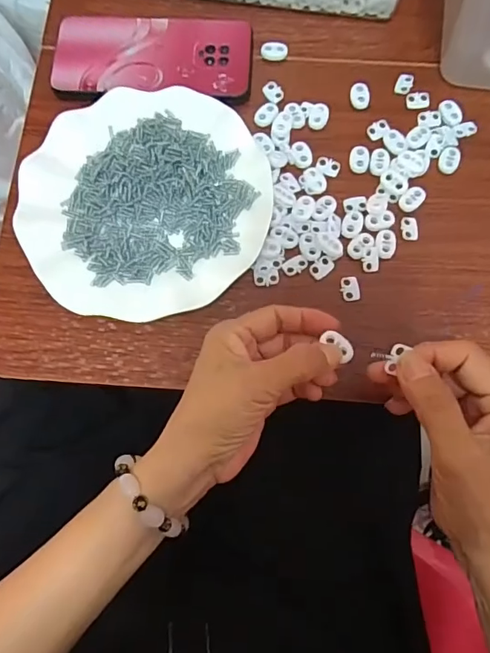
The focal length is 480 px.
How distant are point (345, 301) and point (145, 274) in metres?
0.149

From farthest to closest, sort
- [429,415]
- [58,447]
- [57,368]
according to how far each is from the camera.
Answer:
[58,447], [57,368], [429,415]

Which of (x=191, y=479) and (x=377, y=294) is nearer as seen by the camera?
(x=191, y=479)

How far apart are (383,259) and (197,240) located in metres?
0.140

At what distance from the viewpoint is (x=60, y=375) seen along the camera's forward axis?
349mm

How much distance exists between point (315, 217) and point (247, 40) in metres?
0.169

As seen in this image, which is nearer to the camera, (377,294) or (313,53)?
(377,294)

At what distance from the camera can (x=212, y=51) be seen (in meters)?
0.400

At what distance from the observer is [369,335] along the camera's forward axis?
13.85 inches

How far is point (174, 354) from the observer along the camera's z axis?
355mm

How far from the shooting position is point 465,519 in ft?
0.827

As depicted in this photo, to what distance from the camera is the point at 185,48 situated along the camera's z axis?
0.402 meters

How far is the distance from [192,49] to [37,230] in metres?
0.199

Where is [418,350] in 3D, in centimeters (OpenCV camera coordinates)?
(10.0, 1.4, 27.6)

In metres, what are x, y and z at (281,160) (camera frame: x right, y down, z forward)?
(0.029, -0.132, 0.381)

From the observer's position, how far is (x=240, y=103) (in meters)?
0.397

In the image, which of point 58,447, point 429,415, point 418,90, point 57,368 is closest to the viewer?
point 429,415

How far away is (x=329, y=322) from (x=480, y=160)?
0.652 feet

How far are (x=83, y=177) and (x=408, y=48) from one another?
0.960 ft

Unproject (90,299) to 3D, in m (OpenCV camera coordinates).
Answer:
(-0.109, -0.019, 0.339)

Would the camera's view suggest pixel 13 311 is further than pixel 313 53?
No

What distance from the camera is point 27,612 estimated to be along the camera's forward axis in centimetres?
25.6

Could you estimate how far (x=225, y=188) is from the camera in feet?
1.195
